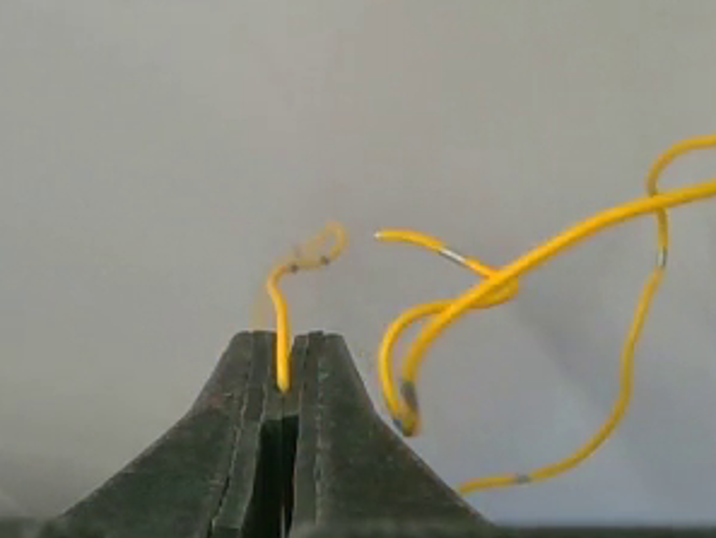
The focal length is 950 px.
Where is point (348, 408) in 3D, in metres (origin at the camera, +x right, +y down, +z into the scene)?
(-0.001, 0.016, 0.109)

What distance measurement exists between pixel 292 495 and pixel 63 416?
1.393 feet

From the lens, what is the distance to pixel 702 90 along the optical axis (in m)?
0.204

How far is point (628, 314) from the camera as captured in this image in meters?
0.263

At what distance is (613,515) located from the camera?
14.84 inches

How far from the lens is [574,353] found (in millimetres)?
285

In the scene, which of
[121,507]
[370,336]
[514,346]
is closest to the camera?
[121,507]

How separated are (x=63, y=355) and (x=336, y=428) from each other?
33.4cm

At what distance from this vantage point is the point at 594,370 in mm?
290

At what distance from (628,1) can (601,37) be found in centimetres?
1.0

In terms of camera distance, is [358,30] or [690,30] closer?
[690,30]

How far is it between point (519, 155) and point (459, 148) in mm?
15

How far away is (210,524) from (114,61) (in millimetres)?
192

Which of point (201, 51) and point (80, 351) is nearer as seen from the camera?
point (201, 51)

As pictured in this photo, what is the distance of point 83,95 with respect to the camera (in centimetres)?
25.9

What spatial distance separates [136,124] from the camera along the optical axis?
25.8 centimetres

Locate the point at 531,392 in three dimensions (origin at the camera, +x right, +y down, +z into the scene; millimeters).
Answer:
(56, 40, 311)

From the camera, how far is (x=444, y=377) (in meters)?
0.321

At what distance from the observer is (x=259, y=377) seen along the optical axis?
0.121m

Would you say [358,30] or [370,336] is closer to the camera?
[358,30]

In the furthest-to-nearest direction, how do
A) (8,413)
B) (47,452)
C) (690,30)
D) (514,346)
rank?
(47,452) > (8,413) > (514,346) > (690,30)

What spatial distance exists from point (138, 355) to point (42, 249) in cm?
7.2

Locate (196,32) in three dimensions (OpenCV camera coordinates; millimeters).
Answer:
(-40, -58, 230)
